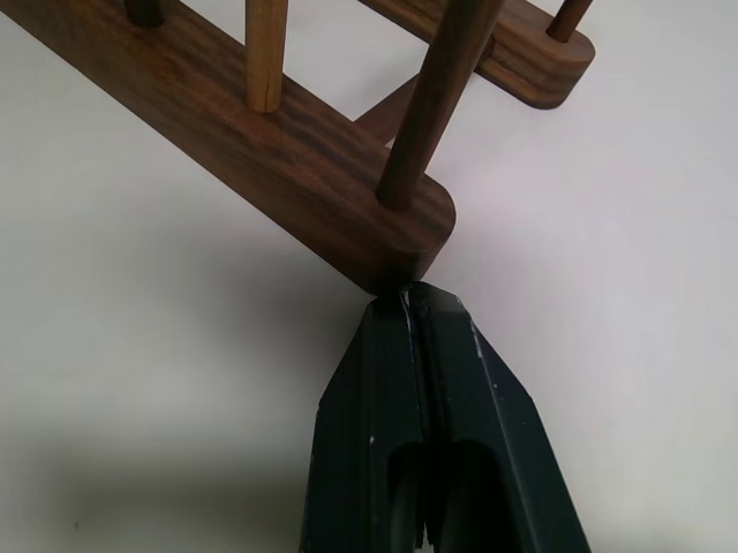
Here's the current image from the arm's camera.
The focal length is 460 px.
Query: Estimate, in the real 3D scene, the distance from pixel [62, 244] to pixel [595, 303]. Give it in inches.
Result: 5.0 inches
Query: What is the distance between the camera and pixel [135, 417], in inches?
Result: 3.3 inches
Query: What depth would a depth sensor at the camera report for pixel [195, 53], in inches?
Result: 4.2 inches
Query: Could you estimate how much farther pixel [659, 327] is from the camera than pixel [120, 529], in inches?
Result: 1.6 inches
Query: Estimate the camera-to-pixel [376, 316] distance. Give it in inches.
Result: 3.1 inches
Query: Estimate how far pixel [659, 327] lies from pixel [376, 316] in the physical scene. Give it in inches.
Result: 3.2 inches
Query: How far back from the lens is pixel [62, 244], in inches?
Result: 3.9 inches
